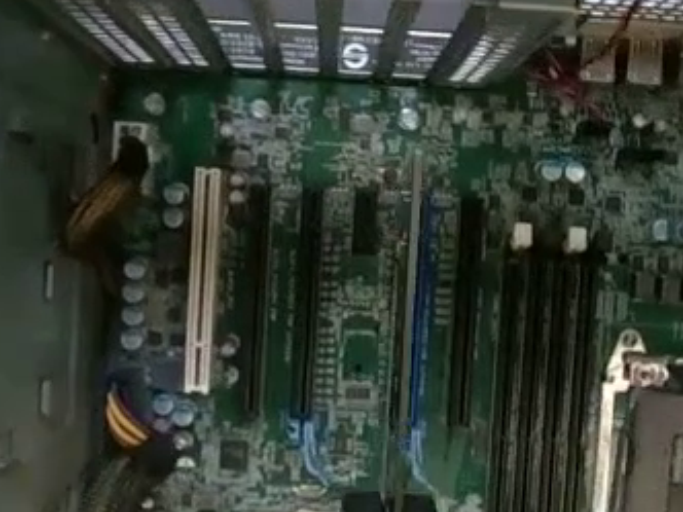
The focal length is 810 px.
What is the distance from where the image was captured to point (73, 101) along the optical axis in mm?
275

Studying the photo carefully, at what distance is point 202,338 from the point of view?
306 millimetres

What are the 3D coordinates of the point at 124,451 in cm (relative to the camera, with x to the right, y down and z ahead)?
(-6.8, 6.1, 25.1)

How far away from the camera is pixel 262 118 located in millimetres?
319

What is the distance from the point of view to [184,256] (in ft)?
1.04

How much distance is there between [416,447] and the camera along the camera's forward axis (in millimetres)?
321

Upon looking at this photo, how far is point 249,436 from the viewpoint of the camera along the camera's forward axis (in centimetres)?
32.2

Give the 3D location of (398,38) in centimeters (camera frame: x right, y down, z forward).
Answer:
(1.8, -6.8, 25.4)

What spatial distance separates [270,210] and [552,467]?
151 millimetres

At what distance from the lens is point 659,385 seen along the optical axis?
12.69 inches

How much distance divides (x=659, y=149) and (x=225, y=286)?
7.10 inches

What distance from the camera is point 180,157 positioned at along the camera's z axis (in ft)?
1.05

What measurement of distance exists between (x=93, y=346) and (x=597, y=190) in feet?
0.68

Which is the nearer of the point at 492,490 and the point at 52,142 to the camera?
the point at 52,142

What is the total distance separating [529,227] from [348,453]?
4.48 inches

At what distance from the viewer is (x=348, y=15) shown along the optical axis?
0.763ft

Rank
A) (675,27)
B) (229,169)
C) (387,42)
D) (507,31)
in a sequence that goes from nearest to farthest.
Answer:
(507,31) < (387,42) < (675,27) < (229,169)

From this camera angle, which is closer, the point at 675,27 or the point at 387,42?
the point at 387,42

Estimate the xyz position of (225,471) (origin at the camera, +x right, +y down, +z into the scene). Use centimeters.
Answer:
(-4.7, 8.7, 32.2)

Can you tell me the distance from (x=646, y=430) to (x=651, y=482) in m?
0.02

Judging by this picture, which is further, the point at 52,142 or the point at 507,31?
the point at 52,142

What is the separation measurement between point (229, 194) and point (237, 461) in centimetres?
10.6

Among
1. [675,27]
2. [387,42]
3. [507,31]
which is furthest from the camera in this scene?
[675,27]
